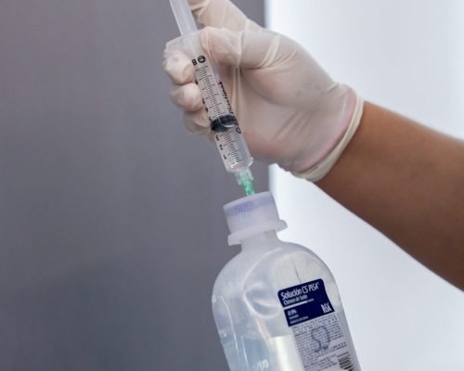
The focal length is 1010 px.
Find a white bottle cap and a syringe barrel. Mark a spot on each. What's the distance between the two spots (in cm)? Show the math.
White bottle cap: pixel (251, 216), depth ≈ 54.5 cm
Syringe barrel: pixel (215, 106), depth ≈ 58.2 cm
Difference across the image ≈ 6.6 cm
Depth difference = 58.2 - 54.5 = 3.7 cm
Total distance = √(difference across the image² + depth difference²) = √(6.6² + 3.7²) = 7.6 cm
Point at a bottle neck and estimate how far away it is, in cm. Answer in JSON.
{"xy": [260, 240], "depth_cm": 56.1}
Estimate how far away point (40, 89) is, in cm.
66.1
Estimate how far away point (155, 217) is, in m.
0.70
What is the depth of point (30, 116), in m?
0.66
